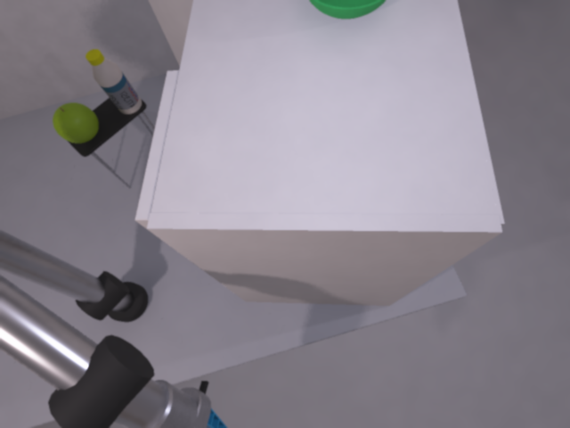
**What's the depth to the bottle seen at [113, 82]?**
Roughly 69.5 cm.

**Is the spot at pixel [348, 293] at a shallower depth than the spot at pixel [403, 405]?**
Yes.

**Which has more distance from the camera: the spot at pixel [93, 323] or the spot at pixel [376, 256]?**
The spot at pixel [93, 323].

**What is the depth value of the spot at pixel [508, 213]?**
Roughly 174.8 cm.

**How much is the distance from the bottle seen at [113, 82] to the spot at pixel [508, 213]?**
Roughly 183.7 cm.

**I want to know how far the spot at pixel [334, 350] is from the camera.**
Roughly 157.5 cm.

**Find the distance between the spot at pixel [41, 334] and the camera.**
Roughly 33.7 cm.

